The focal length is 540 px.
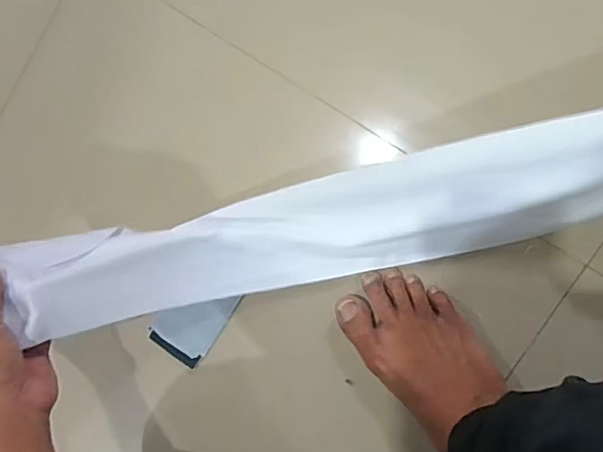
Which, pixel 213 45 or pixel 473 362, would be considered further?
pixel 213 45

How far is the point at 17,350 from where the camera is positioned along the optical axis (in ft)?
1.502

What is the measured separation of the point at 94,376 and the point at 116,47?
0.349 metres

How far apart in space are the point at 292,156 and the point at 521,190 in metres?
0.228

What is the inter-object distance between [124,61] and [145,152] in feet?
0.298

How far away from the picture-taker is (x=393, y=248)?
20.68 inches

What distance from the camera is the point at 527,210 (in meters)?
0.469

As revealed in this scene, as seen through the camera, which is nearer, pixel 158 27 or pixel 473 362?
pixel 473 362

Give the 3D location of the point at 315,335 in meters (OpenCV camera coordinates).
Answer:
(0.015, 0.113, 0.560)

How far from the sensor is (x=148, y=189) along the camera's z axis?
1.916 ft

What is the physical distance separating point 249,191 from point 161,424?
27.0cm

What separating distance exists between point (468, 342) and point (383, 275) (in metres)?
0.102

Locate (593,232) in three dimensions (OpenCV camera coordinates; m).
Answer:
(0.275, 0.007, 0.493)

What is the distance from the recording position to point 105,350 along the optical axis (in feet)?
1.965

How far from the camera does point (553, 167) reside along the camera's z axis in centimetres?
44.7

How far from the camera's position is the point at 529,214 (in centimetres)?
47.0

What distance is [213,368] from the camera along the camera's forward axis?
584mm

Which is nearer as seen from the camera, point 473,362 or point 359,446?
point 473,362

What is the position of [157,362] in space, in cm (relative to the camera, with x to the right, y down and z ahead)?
(-15.5, 14.8, 59.4)

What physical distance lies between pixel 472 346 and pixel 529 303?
7.3 cm

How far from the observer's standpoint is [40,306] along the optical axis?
486mm
